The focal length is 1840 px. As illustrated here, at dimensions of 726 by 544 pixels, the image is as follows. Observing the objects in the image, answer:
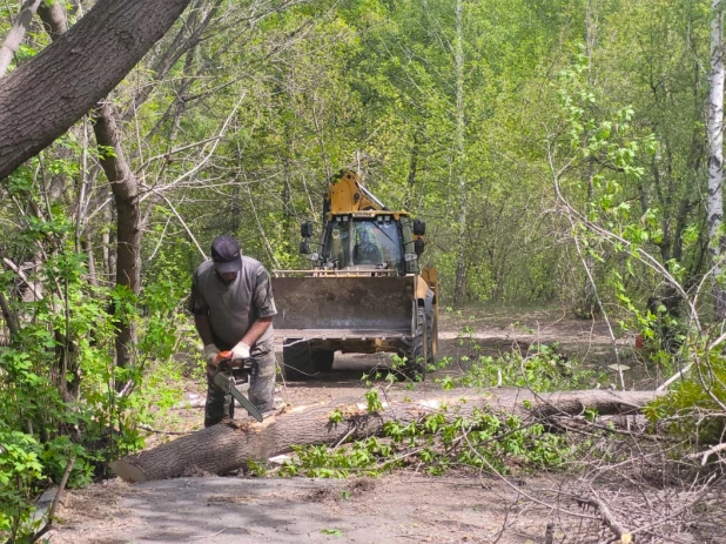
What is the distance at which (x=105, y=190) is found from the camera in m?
22.6

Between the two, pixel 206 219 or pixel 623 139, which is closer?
pixel 623 139

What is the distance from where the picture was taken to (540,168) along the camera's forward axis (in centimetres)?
4675

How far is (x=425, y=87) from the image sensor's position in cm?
6081

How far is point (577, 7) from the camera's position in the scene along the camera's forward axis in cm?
7469

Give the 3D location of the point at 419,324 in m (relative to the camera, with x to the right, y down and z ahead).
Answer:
(0.85, 0.78, 27.28)

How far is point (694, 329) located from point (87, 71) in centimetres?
1226

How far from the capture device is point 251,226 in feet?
158

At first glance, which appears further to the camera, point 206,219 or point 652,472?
point 206,219

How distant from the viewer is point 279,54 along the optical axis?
28.3 m

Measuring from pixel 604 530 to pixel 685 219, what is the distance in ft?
74.4

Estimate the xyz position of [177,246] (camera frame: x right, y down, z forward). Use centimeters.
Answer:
(-440, -61, 4369)

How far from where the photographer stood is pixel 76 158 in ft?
57.8

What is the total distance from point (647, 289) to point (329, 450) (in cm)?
1795

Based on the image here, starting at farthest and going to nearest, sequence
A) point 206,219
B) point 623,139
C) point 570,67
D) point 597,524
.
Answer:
point 206,219
point 623,139
point 570,67
point 597,524

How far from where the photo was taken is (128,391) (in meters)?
14.8

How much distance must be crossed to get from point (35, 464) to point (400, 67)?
179 feet

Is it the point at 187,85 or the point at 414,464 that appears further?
the point at 187,85

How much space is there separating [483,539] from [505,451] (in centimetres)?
433

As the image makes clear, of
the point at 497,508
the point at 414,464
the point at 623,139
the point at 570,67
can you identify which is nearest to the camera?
the point at 497,508

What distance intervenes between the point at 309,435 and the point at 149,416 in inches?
70.2

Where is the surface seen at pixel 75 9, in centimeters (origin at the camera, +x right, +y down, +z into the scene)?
(-357, -326, 2284)

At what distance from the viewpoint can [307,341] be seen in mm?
27453
